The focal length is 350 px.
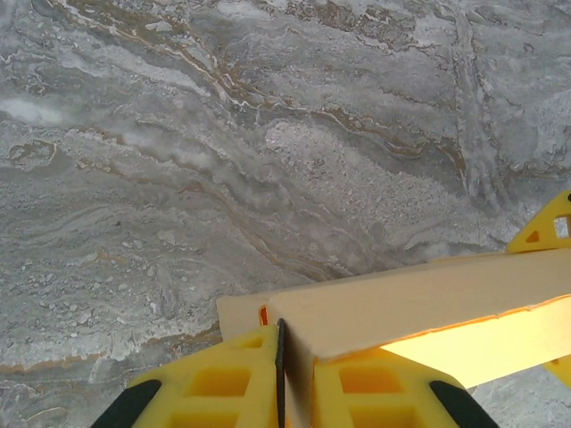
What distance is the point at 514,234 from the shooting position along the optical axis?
28.3cm

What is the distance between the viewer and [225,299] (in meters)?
0.200

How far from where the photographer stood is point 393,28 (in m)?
0.300

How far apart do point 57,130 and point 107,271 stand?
3.38 inches

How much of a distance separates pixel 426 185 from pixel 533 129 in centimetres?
14.8

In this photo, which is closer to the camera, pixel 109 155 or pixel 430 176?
pixel 109 155

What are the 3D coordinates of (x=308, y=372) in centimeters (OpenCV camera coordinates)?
(0.4, 3.4, 7.6)

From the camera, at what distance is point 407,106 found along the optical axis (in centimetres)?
28.2

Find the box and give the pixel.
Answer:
[428, 299]

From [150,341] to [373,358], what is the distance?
0.150m

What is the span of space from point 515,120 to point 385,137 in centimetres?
14.6

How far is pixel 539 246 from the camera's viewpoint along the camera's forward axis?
0.160 m

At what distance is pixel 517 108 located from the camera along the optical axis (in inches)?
12.77

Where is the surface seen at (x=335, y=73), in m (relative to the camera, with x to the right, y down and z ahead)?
(0.035, -0.109, 0.269)

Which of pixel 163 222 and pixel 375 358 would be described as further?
pixel 163 222

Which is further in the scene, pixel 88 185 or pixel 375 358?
pixel 88 185

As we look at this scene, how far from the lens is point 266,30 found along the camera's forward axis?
0.259 meters

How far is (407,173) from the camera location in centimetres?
26.5
